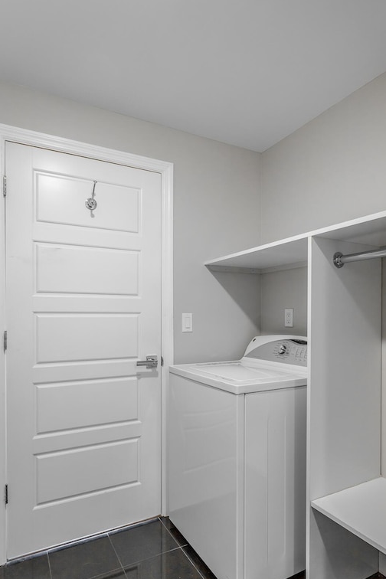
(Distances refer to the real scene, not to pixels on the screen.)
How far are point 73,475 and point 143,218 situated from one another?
1526 millimetres

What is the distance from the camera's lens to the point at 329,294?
1639 millimetres

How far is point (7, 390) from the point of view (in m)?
1.92

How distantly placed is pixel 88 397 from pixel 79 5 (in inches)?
70.6

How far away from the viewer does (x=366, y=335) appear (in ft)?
5.74

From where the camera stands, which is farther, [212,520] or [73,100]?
[73,100]

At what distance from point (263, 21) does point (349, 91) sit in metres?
0.68

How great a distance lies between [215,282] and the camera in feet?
8.30

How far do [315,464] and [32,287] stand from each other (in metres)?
1.64

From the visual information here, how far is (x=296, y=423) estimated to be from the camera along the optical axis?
5.64 ft

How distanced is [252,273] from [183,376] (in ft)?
3.21

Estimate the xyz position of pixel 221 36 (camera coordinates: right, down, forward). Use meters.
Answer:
(0.13, -1.08, 1.70)

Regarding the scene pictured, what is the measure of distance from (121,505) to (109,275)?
4.44ft

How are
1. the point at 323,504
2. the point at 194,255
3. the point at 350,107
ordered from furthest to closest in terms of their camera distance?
the point at 194,255 → the point at 350,107 → the point at 323,504

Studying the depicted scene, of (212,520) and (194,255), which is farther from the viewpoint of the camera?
(194,255)

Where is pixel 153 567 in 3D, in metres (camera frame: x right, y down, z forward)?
(-0.20, 1.39, 1.79)

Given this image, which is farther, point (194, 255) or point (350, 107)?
point (194, 255)

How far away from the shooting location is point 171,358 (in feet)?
7.62

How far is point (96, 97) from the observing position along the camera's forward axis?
215 cm

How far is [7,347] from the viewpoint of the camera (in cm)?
194

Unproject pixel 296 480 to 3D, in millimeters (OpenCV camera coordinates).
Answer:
(489, 908, 1706)

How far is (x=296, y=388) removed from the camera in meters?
1.73

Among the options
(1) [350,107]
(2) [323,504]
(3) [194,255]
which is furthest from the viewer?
(3) [194,255]
